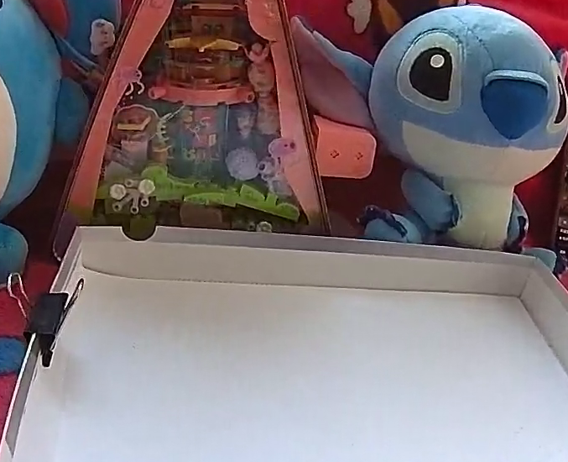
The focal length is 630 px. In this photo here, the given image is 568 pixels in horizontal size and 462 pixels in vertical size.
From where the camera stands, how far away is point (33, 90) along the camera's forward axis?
1.097 ft

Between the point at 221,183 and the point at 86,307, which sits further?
the point at 221,183

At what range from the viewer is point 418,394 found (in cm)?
31.3

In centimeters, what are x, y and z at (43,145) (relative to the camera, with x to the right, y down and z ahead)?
(-14.3, -5.4, 35.3)

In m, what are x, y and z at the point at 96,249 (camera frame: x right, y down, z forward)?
(-0.112, 0.008, 0.364)

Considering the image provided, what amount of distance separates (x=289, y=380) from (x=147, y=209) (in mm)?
147

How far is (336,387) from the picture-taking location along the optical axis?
310 mm

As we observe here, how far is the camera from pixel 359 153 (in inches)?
16.29

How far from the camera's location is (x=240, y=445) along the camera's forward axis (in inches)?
10.43

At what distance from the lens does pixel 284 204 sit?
0.395 metres

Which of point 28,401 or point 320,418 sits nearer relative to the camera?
point 28,401

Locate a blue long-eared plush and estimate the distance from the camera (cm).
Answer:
(471, 118), 37.1 cm

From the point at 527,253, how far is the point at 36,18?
1.197 ft

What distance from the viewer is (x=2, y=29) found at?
0.312 metres

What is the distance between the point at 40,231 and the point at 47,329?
0.144 meters

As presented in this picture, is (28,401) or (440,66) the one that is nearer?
(28,401)

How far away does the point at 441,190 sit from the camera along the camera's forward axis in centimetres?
40.7

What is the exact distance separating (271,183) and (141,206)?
82 millimetres

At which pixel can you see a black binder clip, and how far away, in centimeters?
[52, 319], 27.3 centimeters
